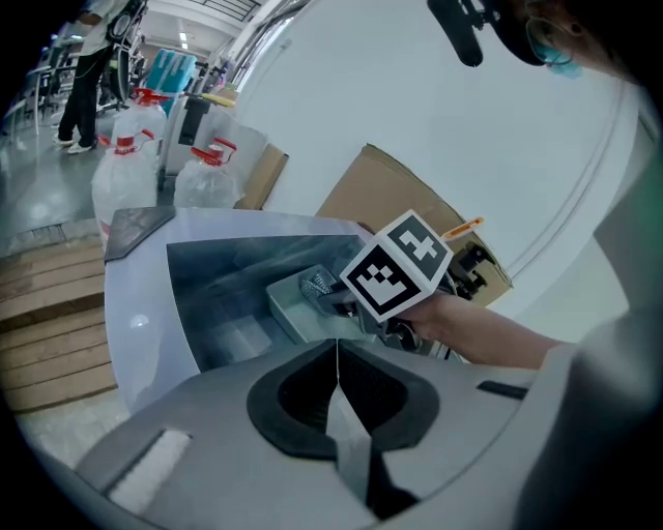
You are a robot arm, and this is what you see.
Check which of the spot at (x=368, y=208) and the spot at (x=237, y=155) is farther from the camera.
The spot at (x=237, y=155).
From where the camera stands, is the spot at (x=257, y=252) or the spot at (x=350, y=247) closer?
The spot at (x=257, y=252).
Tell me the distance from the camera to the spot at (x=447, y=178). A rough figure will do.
14 inches.
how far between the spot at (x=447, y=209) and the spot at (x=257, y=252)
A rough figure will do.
18 inches.
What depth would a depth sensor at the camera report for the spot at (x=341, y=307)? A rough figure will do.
8 inches.
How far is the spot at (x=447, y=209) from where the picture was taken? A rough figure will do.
14 inches.
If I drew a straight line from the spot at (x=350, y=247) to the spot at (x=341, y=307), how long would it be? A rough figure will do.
8 inches.
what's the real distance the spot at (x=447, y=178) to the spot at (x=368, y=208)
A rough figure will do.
10 inches.
